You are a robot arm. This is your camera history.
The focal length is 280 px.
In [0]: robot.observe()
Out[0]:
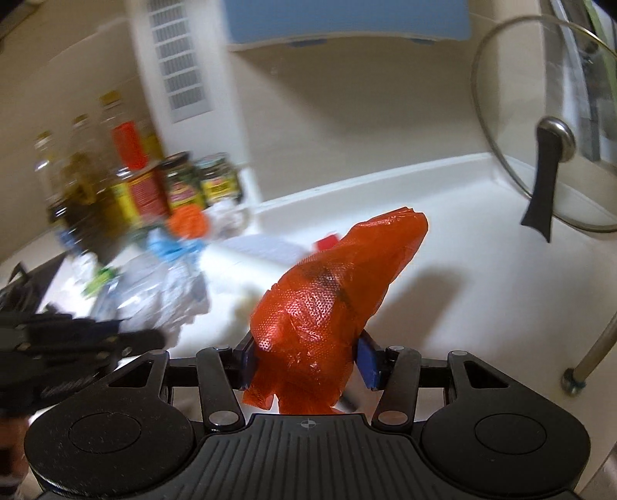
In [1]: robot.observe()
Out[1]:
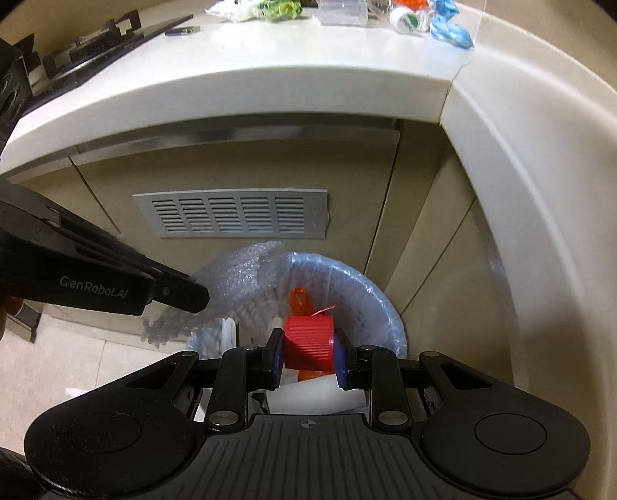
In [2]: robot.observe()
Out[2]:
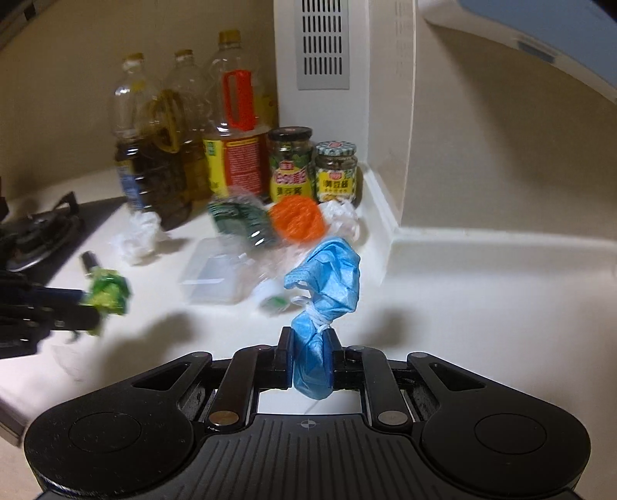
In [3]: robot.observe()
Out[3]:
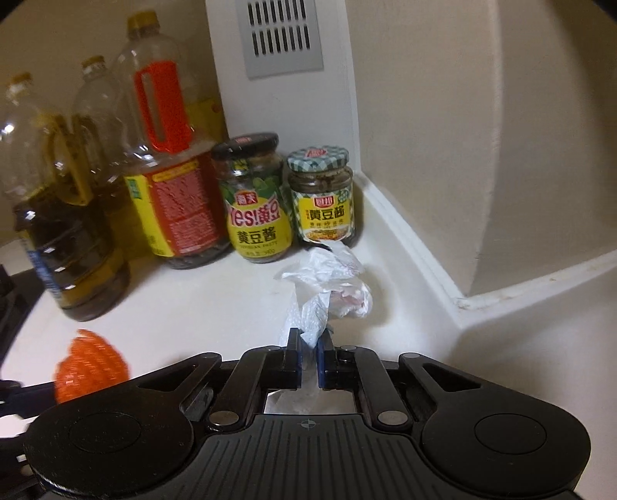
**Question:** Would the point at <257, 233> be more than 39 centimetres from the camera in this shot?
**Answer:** no

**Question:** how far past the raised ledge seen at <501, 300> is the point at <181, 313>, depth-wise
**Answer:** about 11.0 centimetres

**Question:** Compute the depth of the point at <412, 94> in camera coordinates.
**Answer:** about 15.7 centimetres

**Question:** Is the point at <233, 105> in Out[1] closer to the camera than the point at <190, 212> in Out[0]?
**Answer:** yes

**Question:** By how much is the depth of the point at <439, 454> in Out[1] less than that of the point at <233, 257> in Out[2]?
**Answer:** 25.4 centimetres

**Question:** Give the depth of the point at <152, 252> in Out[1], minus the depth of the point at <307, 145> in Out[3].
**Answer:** 9.4 centimetres

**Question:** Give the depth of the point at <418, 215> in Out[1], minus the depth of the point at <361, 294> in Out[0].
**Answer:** 17.7 centimetres

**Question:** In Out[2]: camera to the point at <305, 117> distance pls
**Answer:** about 42.1 centimetres

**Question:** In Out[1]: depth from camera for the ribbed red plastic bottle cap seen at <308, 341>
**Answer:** about 13.7 centimetres

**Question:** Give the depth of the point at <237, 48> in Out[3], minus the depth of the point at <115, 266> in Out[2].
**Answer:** -11.5 centimetres

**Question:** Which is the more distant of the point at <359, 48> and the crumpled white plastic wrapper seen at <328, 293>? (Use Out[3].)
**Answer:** the point at <359, 48>

